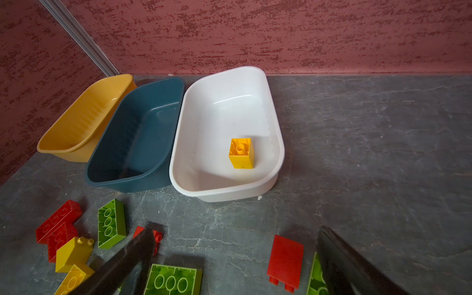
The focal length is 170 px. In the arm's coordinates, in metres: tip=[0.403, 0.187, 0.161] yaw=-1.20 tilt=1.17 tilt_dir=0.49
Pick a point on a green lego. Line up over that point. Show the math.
Green lego: at (112, 229)
Where the gripper would land: (263, 264)
Gap right in the picture ~ -0.225 m
Gap up in the picture ~ 0.047 m
Picture right, in the arm's axes = (cos(yaw), sin(yaw)) = (cos(-1.20), sin(-1.20)) = (0.362, -0.932)
Picture up, in the arm's axes = (-sin(yaw), cos(yaw)) = (0.932, 0.362)
Move = gap right * picture right + gap up * picture up = -0.225 * (0.362, -0.932) + 0.047 * (0.932, 0.362) = (-0.038, 0.227) m
Target = tip + move = (0.403, 0.187) + (-0.038, 0.227) = (0.365, 0.414) m
Length of the move = sqrt((-0.038)**2 + 0.227**2) = 0.230 m
Already lined up (within 0.02 m)? 0.230 >= 0.02, so no
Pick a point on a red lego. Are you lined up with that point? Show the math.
Red lego: at (284, 271)
Where the gripper would land: (263, 264)
Gap right in the picture ~ 0.026 m
Gap up in the picture ~ -0.009 m
Picture right, in the arm's axes = (cos(yaw), sin(yaw)) = (cos(-1.20), sin(-1.20)) = (0.362, -0.932)
Picture up, in the arm's axes = (-sin(yaw), cos(yaw)) = (0.932, 0.362)
Move = gap right * picture right + gap up * picture up = 0.026 * (0.362, -0.932) + (-0.009) * (0.932, 0.362) = (0.001, -0.027) m
Target = tip + move = (0.403, 0.187) + (0.001, -0.027) = (0.404, 0.160) m
Length of the move = sqrt(0.001**2 + (-0.027)**2) = 0.027 m
Lined up (within 0.02 m)? 0.027 >= 0.02, so no
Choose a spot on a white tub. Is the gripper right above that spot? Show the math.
White tub: at (228, 110)
Where the gripper would land: (263, 264)
Gap right in the picture ~ -0.041 m
Gap up in the picture ~ 0.267 m
Picture right, in the arm's axes = (cos(yaw), sin(yaw)) = (cos(-1.20), sin(-1.20)) = (0.362, -0.932)
Picture up, in the arm's axes = (-sin(yaw), cos(yaw)) = (0.932, 0.362)
Move = gap right * picture right + gap up * picture up = -0.041 * (0.362, -0.932) + 0.267 * (0.932, 0.362) = (0.234, 0.135) m
Target = tip + move = (0.403, 0.187) + (0.234, 0.135) = (0.637, 0.322) m
Length of the move = sqrt(0.234**2 + 0.135**2) = 0.270 m
Lined up (within 0.02 m)? 0.270 >= 0.02, so no
